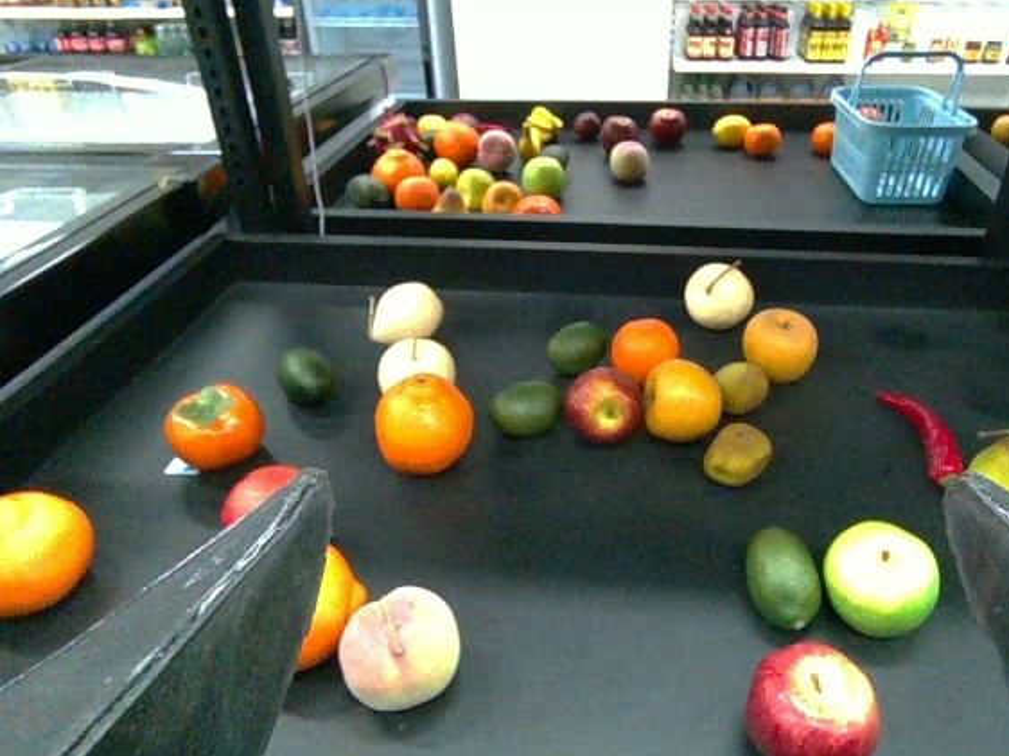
The peach at (401, 647) has a width of 8.3 centimetres.
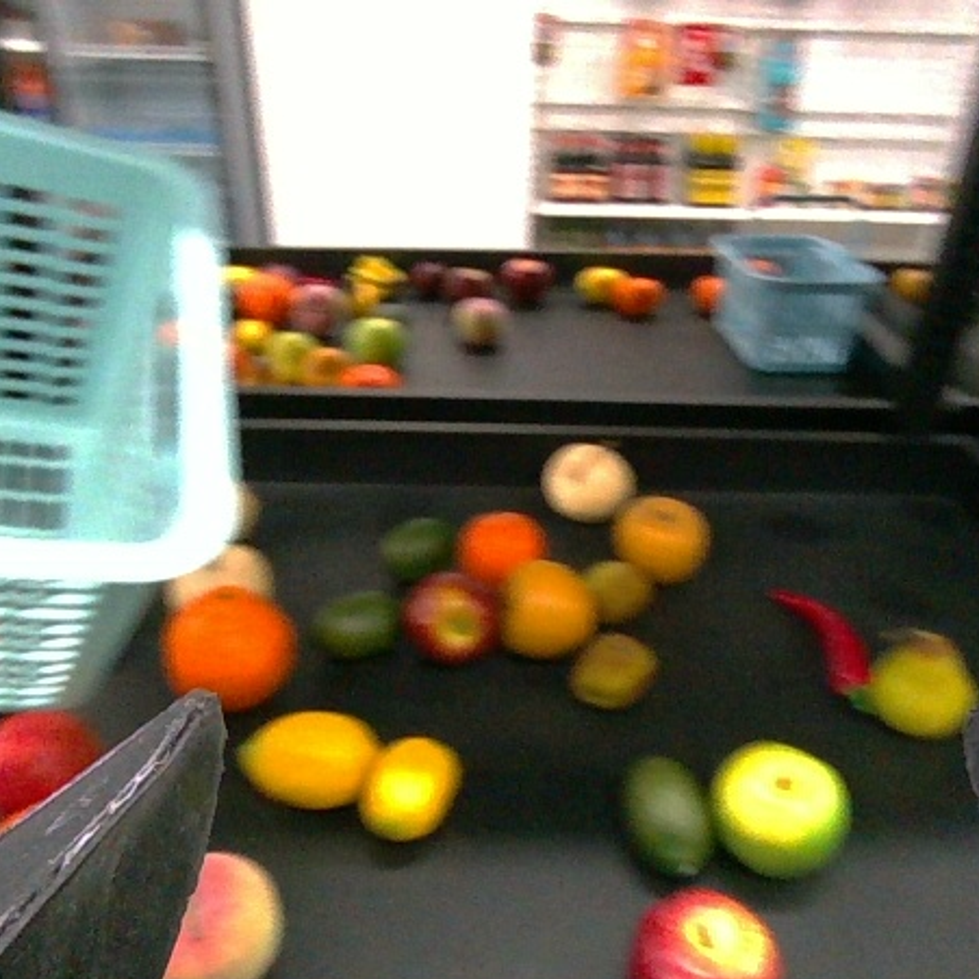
The lemon at (307, 758) has a width of 8.7 centimetres.
